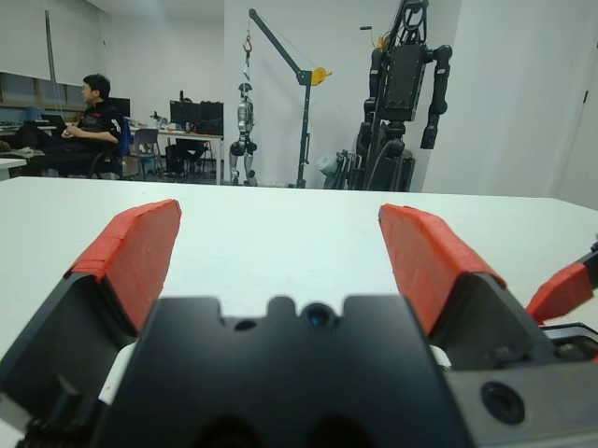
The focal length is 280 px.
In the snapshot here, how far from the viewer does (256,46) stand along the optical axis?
2559 mm

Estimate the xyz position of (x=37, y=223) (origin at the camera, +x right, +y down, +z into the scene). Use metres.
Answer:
(-0.348, -0.017, 0.396)

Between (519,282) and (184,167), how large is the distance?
3512 mm

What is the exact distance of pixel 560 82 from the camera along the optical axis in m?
1.97

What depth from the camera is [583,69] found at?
6.304ft

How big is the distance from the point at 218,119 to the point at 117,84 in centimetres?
167.0

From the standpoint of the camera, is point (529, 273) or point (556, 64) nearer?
point (529, 273)

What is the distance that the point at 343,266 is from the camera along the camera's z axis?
12.80 inches

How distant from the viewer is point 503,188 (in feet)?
7.41

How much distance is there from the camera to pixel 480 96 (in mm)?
2060

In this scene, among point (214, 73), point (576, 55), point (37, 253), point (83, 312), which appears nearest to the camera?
point (83, 312)

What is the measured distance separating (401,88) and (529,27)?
1567 millimetres

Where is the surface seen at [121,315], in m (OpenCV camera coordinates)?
(-0.046, 0.023, 0.081)

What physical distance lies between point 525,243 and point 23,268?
66.7cm

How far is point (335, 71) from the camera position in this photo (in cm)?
258.7

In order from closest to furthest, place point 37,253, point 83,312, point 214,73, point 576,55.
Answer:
point 83,312 < point 37,253 < point 576,55 < point 214,73

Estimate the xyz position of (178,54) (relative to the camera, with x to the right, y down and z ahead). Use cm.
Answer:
(-129.2, -226.3, 349.4)

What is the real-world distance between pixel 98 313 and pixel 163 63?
4.37m

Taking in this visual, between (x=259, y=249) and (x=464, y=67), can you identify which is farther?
(x=464, y=67)

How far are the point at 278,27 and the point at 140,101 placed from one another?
86.16 inches

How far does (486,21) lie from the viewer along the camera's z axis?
74.69 inches

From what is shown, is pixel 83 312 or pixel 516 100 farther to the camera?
pixel 516 100

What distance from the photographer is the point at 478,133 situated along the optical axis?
7.031 feet
